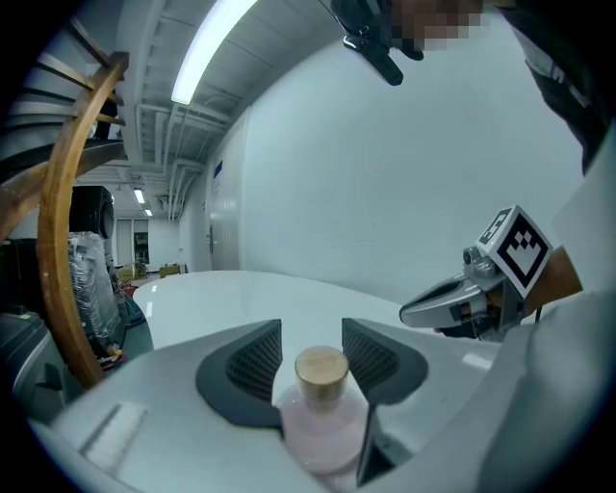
- point x=364, y=220 to point x=312, y=218 dist (inches): 8.4
- point x=383, y=301 depth value (inches): 14.2
- point x=312, y=218 camera distance (inches): 22.7
- point x=223, y=251 z-depth (inches): 47.6
- farther-by point x=364, y=220 vs point x=304, y=340 (inches): 8.5
- camera depth of point x=316, y=171 (inches): 21.6
- distance camera to point x=190, y=158 (inches): 66.0
- measured distance point x=223, y=251 to point x=316, y=171 (inches): 43.4
